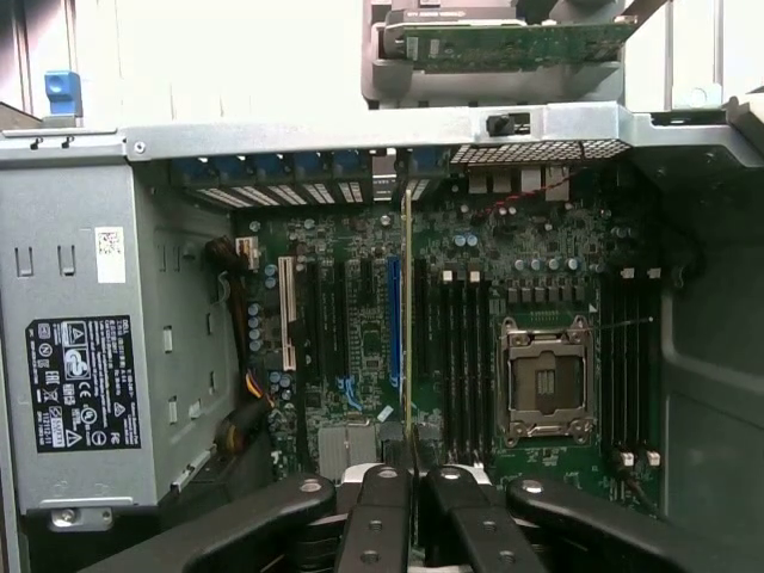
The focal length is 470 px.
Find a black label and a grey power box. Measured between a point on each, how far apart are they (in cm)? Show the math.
Black label: at (80, 381), depth ≈ 22.2 cm
Grey power box: at (72, 214), depth ≈ 21.7 cm
Difference in the image plane ≈ 7.9 cm
Depth difference = 22.2 − 21.7 = 0.5 cm
Total distance = √(difference in the image plane² + depth difference²) = √(7.9² + 0.5²) = 7.9 cm
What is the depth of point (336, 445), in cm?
36.5
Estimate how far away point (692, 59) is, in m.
0.376
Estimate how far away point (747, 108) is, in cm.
21.6
